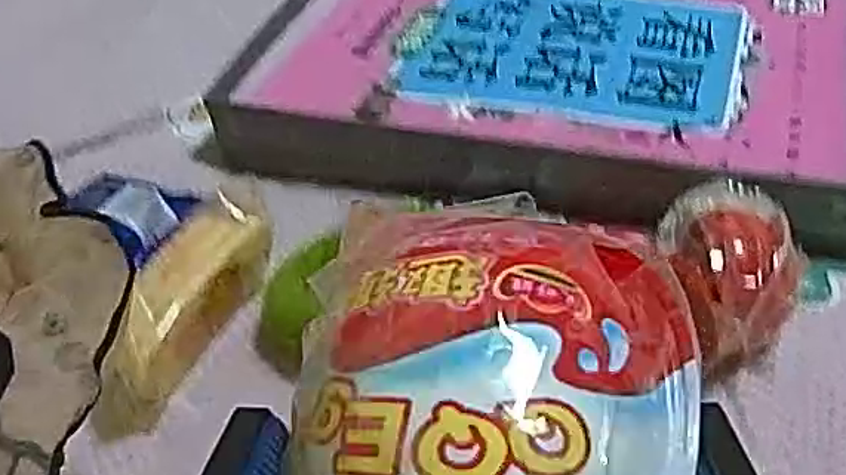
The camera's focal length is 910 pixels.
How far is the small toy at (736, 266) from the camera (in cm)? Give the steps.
True size ≈ 6.0 cm
Opposite edges: (706, 184), (767, 350)
Size in pixels = √((767 − 706)² + (350 − 184)²) = 177 px
Distance = focal length × true size ÷ size in pixels = 910 × 6.0 ÷ 177 = 30.8 cm
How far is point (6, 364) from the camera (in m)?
0.173
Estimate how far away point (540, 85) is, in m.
0.442
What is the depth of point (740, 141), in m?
0.396
